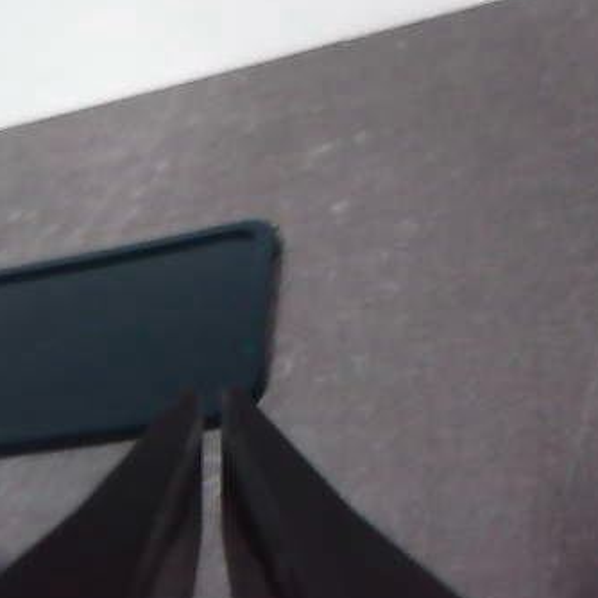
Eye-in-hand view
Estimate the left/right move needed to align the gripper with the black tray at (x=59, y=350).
3.3 inches to the left
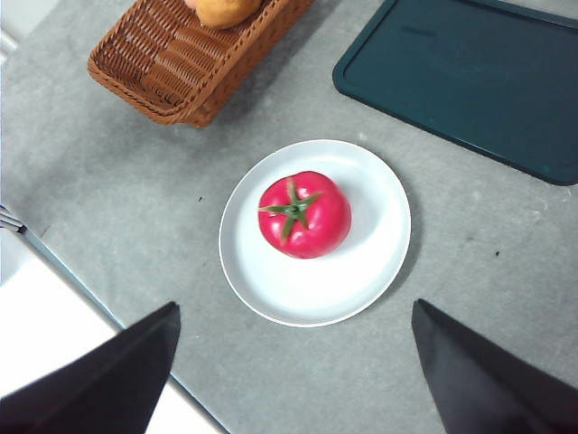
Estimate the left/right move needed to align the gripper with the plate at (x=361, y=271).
2.3 inches to the right
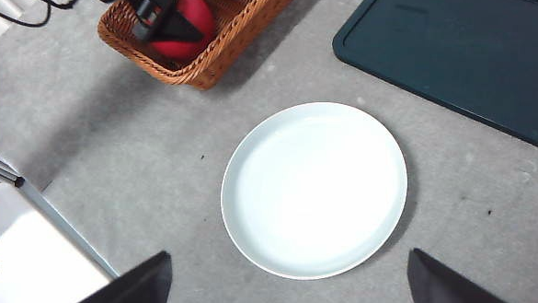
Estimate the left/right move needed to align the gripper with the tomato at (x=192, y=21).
4.4 inches to the left
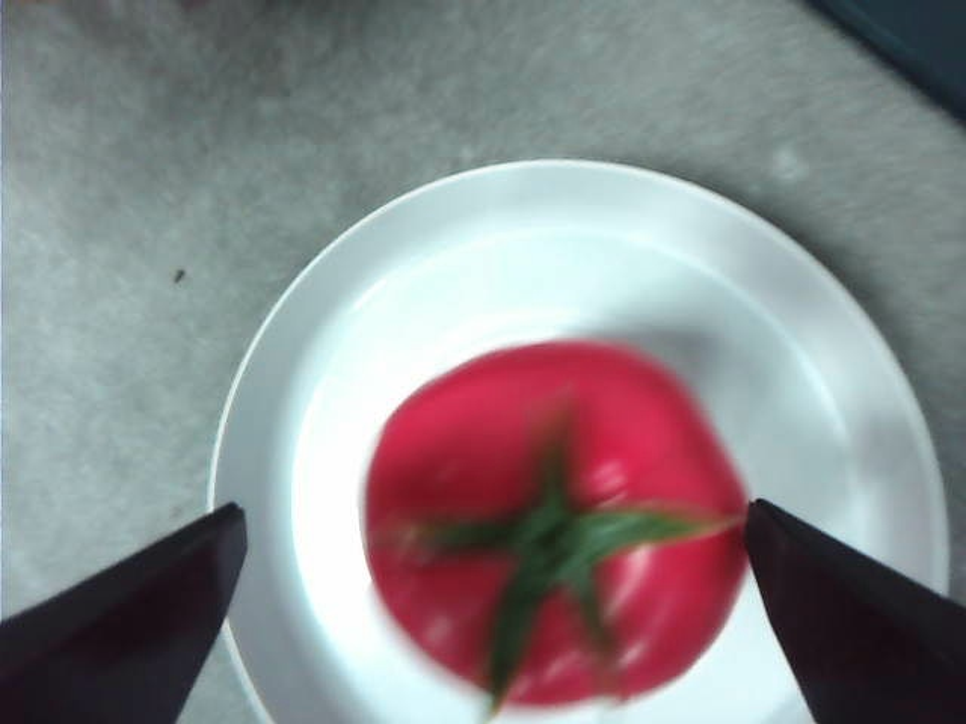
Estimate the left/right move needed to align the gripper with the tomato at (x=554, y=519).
0.4 inches to the right
